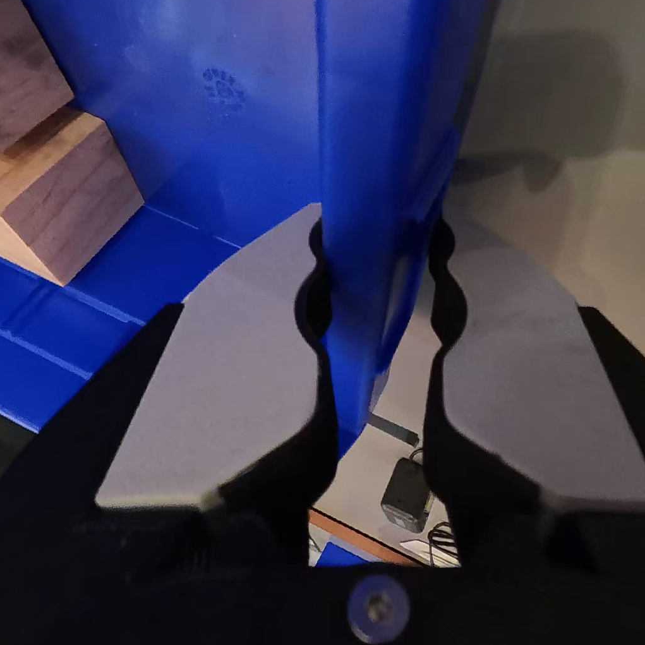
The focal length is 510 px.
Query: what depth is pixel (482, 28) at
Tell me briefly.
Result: The z-distance from the camera to pixel (482, 28) is 9.8cm.
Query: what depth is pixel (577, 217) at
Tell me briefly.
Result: The z-distance from the camera to pixel (577, 217) is 12.8cm.
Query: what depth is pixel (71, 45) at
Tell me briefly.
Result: The z-distance from the camera to pixel (71, 45) is 16.9cm.
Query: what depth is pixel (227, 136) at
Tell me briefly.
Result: The z-distance from the camera to pixel (227, 136) is 16.9cm.
